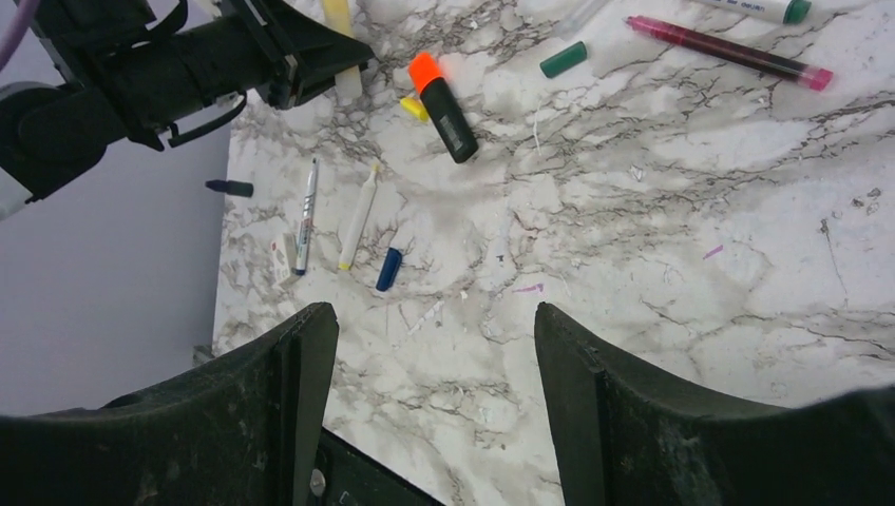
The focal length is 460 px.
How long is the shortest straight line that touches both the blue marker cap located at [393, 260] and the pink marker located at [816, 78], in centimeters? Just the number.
25.2
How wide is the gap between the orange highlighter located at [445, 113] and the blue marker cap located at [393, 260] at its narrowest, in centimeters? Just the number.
10.4
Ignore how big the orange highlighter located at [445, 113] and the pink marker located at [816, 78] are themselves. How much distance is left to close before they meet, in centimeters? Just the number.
13.1
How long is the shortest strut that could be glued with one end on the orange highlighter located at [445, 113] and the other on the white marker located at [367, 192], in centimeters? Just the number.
8.8
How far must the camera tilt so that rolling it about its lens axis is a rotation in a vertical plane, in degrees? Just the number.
48
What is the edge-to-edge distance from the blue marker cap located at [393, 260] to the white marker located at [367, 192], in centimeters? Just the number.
5.2
